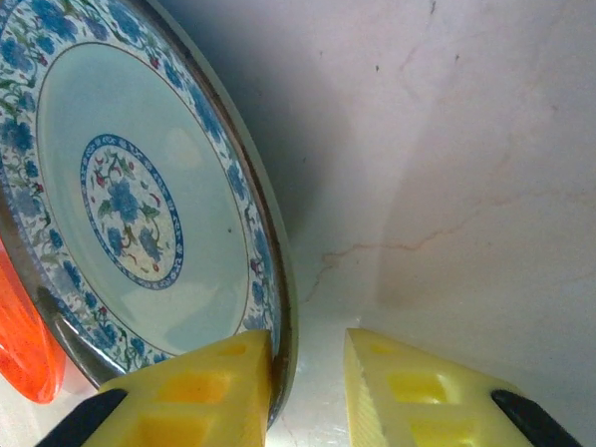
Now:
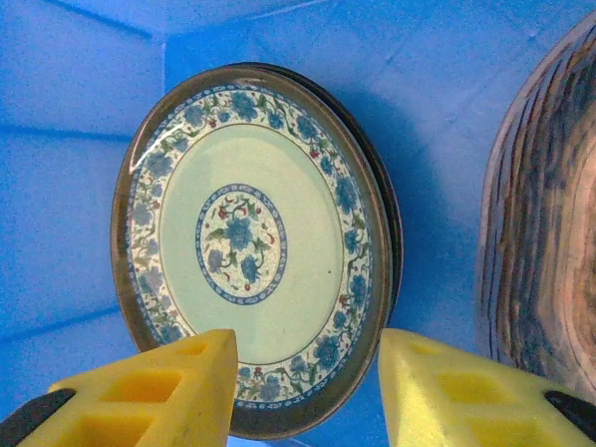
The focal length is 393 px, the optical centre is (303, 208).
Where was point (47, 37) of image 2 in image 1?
out of view
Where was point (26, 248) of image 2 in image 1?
out of view
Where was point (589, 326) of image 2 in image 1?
out of view
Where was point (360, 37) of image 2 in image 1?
out of view
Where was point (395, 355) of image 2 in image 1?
on the gripper
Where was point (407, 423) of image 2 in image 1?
on the gripper
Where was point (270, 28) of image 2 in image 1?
out of view
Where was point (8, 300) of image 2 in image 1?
out of view
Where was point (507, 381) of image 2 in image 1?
on the gripper
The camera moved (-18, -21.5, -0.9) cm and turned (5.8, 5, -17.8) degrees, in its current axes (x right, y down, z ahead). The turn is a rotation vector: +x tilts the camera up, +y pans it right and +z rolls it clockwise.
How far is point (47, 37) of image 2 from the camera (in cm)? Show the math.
Same point in image 1: out of view, so can't triangulate
Depth: about 17.3 cm
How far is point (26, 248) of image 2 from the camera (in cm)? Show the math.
Same point in image 1: out of view, so can't triangulate
Depth: about 17.4 cm
